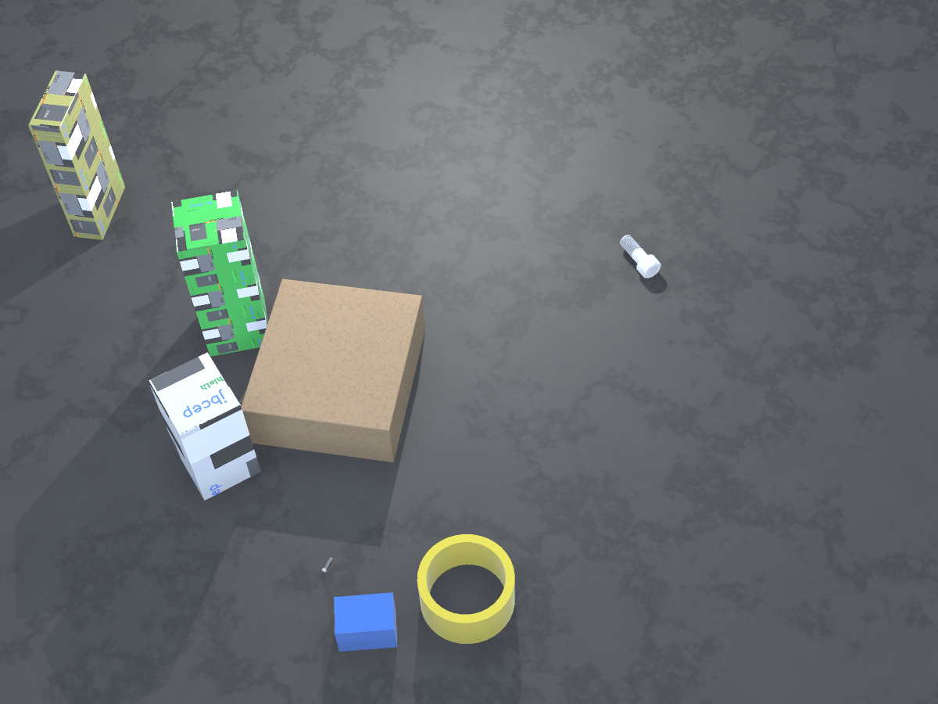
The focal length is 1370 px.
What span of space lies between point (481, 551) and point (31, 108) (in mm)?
878

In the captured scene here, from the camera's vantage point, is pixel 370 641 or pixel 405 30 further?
pixel 405 30

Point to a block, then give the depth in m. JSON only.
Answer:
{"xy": [365, 622], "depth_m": 1.289}

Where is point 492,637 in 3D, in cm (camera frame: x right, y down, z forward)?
(2.2, 27.5, 132.0)

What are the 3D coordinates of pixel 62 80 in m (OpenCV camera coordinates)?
(-0.452, -0.302, 1.518)

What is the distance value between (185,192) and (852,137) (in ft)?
2.70

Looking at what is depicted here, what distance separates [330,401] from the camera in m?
1.41

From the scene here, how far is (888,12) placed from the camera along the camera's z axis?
181.6 cm

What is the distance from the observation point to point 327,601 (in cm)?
134.8

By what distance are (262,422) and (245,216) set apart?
1.089 ft

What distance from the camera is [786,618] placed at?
1322mm

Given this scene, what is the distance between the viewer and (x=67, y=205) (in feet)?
5.20

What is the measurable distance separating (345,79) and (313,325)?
448 mm

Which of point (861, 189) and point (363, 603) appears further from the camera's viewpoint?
point (861, 189)

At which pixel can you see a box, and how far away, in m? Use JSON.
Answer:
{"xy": [77, 154], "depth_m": 1.529}

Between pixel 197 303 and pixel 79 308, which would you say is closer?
pixel 197 303

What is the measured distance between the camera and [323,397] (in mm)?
1411

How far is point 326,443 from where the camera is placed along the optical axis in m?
1.43

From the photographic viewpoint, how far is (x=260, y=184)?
167.2 cm
